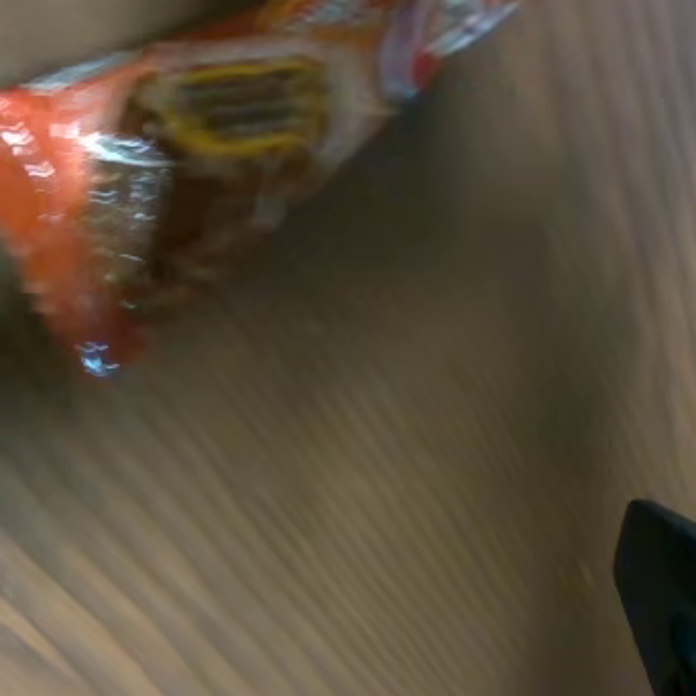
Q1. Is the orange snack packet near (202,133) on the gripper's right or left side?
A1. Left, no doubt.

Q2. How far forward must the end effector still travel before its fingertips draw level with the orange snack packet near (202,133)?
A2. 4.9 cm or so.

